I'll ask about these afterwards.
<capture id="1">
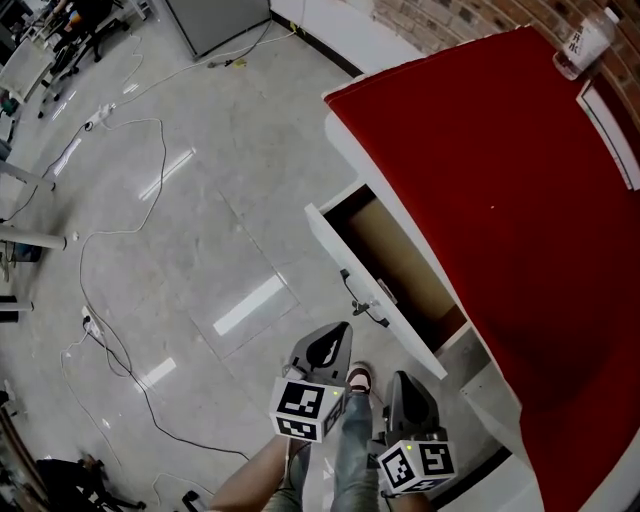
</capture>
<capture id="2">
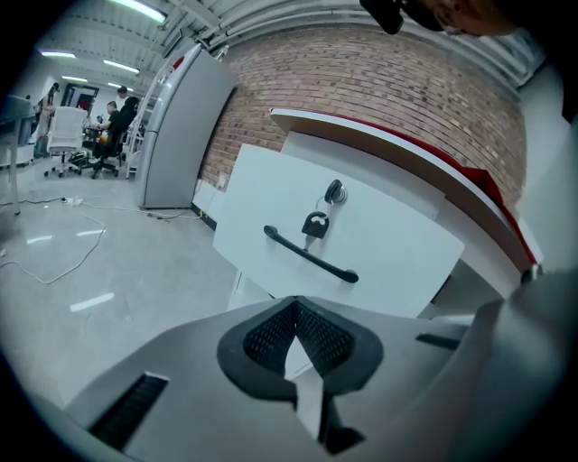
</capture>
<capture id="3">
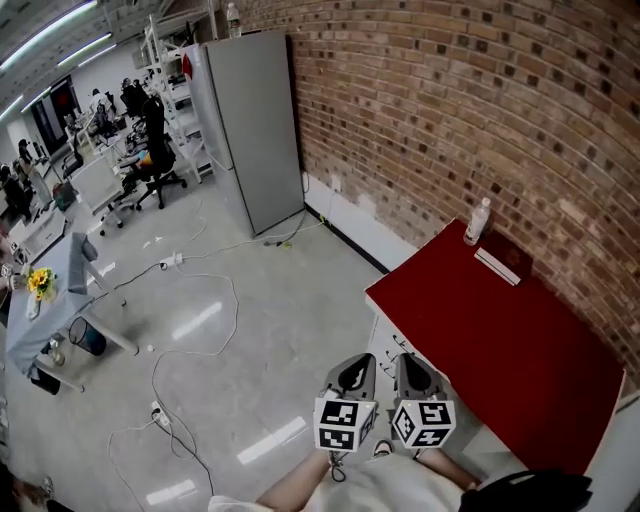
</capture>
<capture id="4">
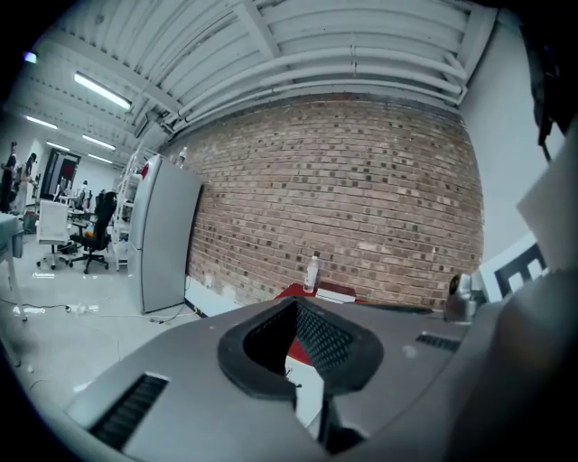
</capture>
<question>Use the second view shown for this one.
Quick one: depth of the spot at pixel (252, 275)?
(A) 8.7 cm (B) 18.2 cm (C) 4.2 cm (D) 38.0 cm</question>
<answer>B</answer>
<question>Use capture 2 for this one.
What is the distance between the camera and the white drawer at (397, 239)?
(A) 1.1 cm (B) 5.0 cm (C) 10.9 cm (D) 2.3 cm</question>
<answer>C</answer>
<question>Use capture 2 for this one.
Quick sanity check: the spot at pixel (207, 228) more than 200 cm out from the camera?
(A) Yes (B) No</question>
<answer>B</answer>
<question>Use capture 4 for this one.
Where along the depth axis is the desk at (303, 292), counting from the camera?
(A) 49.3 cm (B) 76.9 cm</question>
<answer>B</answer>
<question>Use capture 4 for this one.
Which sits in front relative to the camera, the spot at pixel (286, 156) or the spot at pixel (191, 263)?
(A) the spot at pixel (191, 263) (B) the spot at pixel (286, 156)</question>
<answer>B</answer>
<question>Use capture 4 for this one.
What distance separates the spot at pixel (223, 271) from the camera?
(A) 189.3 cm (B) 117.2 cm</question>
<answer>B</answer>
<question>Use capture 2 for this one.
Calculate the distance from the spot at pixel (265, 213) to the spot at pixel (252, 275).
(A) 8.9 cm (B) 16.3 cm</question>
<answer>A</answer>
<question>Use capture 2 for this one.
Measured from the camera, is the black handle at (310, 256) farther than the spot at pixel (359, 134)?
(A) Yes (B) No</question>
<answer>B</answer>
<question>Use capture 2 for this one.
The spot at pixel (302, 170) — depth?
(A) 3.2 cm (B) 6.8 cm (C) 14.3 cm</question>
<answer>C</answer>
